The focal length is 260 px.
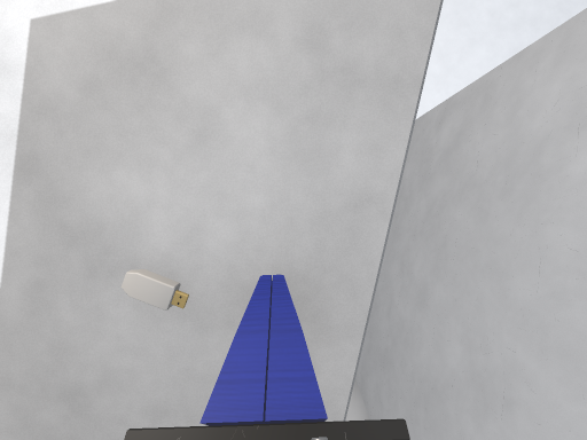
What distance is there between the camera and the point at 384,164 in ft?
0.448

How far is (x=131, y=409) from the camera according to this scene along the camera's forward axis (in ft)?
0.486

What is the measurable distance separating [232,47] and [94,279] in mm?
143

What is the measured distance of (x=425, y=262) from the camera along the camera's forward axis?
1.346ft

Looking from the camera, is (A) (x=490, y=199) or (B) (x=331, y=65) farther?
(A) (x=490, y=199)

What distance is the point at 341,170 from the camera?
0.449 ft

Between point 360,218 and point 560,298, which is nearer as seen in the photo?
point 360,218

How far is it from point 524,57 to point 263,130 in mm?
346

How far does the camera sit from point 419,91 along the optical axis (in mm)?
133

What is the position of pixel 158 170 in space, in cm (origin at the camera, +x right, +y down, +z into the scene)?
(-7.1, -2.6, 13.7)

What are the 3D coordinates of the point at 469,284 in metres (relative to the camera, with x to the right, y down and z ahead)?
(0.208, 0.076, 0.308)

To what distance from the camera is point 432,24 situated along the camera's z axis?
0.131 m

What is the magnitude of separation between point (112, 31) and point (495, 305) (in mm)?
374

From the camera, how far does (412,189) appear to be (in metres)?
0.511

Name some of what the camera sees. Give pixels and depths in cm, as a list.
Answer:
- plug [154,289]: 13.4 cm

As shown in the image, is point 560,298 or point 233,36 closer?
point 233,36

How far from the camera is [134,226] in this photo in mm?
140

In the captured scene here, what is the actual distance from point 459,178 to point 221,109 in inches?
14.11
